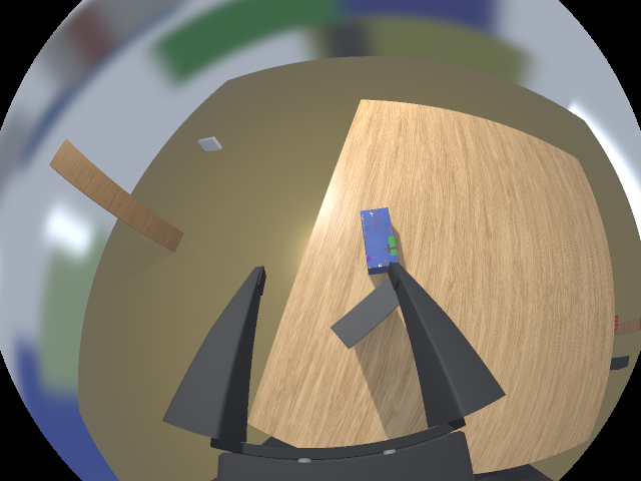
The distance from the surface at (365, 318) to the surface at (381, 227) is 22.7 centimetres.
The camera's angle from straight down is 28°.
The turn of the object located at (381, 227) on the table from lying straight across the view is 88°.
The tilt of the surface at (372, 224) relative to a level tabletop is 0°.
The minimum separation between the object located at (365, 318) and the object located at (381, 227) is 4.7 centimetres.
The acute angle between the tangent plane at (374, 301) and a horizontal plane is 0°.
